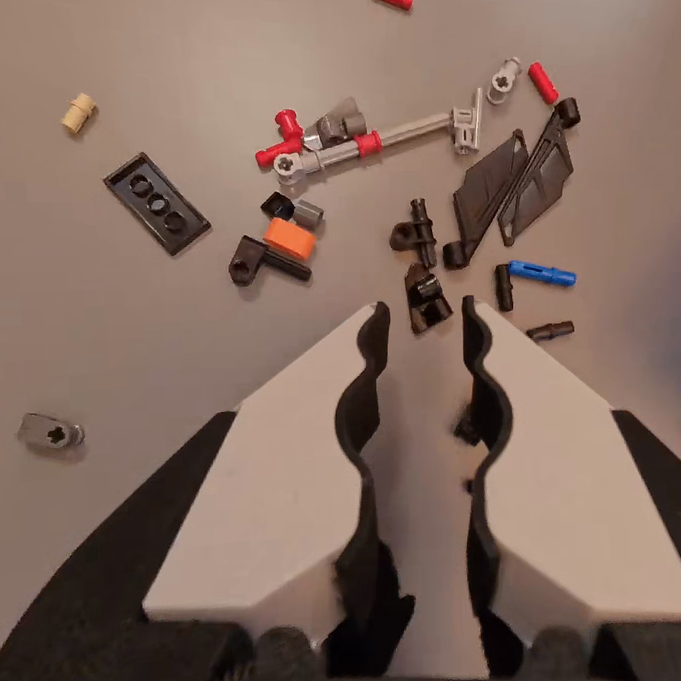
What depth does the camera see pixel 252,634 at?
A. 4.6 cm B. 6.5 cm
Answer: B. 6.5 cm
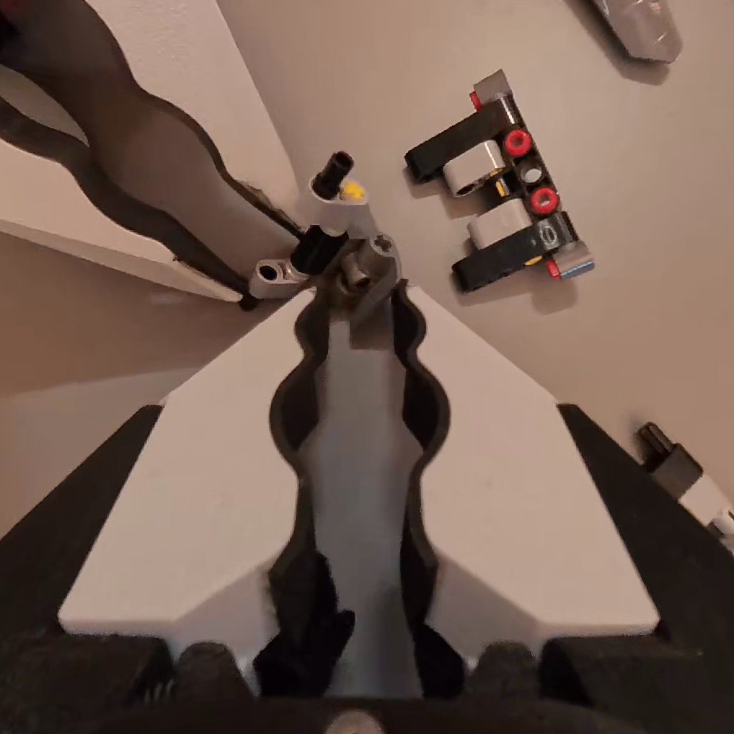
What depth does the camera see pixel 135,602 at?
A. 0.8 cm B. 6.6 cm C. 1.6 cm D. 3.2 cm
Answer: B. 6.6 cm
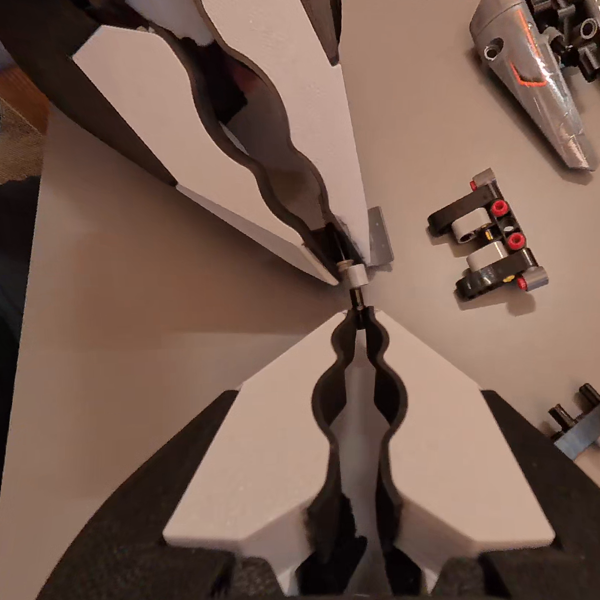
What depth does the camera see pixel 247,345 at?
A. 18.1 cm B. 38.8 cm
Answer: A. 18.1 cm
